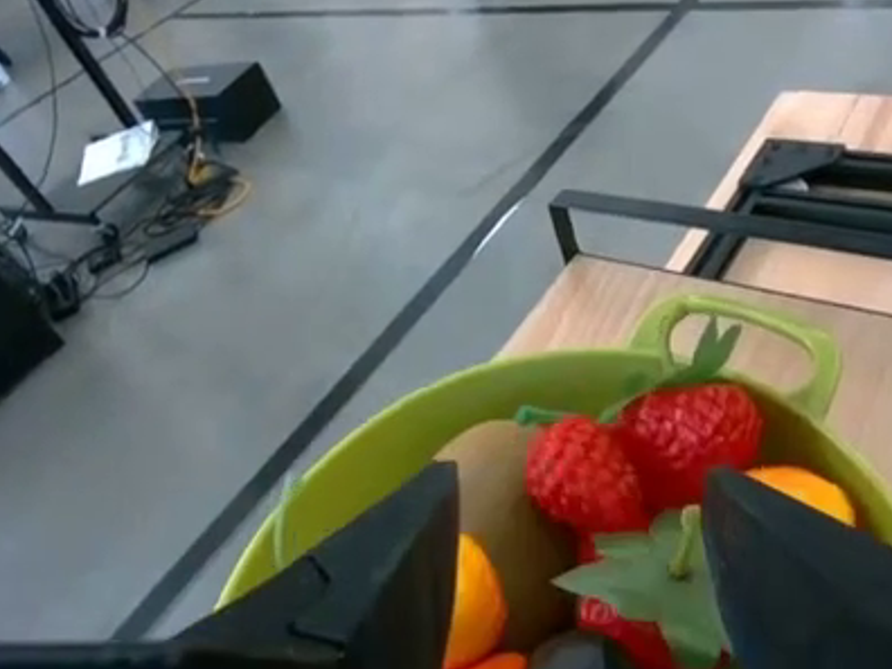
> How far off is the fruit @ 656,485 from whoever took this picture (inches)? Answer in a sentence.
The depth at the fruit @ 656,485 is 6.0 inches.
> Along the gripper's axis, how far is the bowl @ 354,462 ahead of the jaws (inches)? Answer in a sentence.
The bowl @ 354,462 lies ahead of the gripper tips, along the gripper axis, by 2.9 inches.
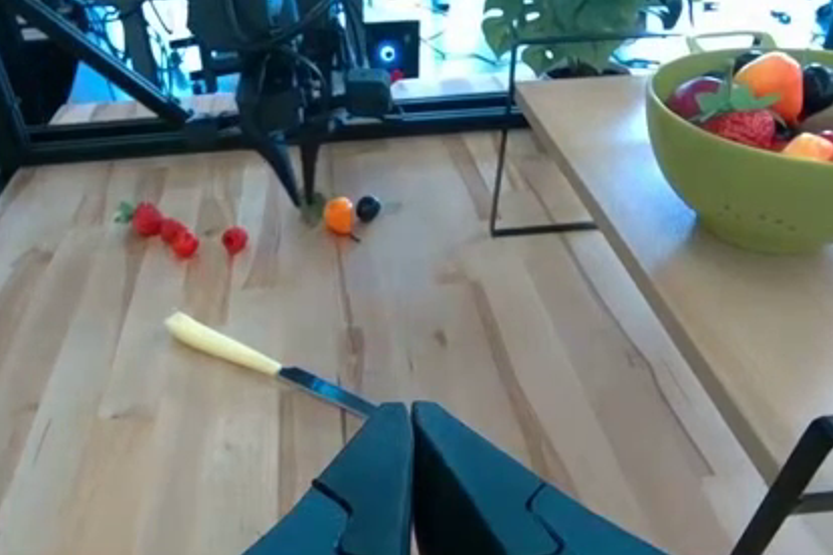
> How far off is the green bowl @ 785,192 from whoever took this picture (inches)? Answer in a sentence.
The depth at the green bowl @ 785,192 is 11.2 inches.
